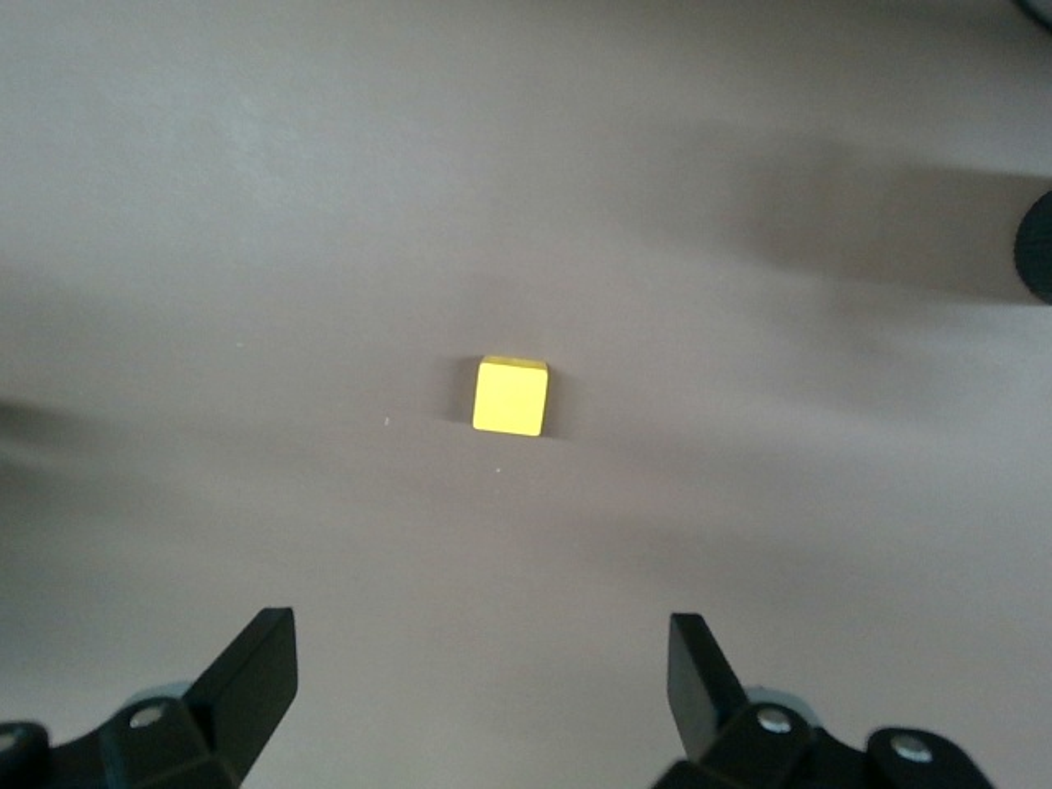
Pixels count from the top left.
Query: How much jaw opening does the block require? [mm] Just the number.
Result: 51
Query: Can you tell how far the block is from the camera? [mm] Just the number.
Result: 458
